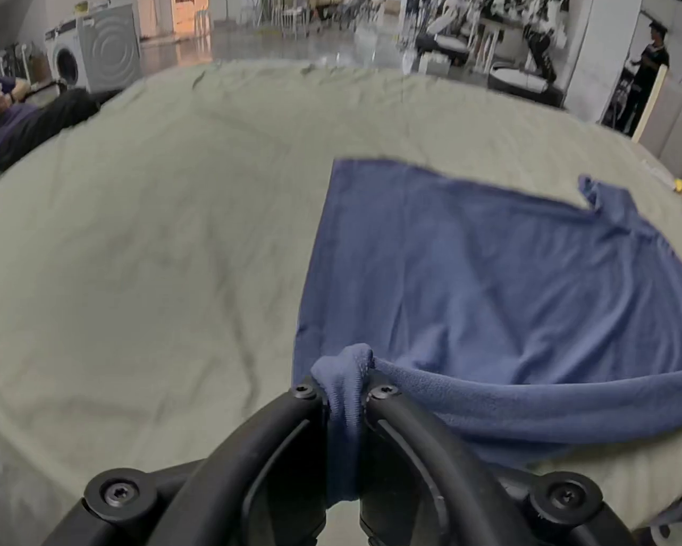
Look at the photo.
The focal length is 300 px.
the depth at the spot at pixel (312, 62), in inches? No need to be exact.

Estimated at 34 in.

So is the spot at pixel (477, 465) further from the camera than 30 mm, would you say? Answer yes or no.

Yes.

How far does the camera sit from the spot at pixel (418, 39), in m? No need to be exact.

Roughly 2.99 m.

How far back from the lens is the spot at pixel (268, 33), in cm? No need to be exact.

Around 407 cm.

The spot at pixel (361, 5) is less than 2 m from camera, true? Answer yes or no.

No.

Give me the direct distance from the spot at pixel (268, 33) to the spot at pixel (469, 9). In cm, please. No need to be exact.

Straight line: 342 cm.

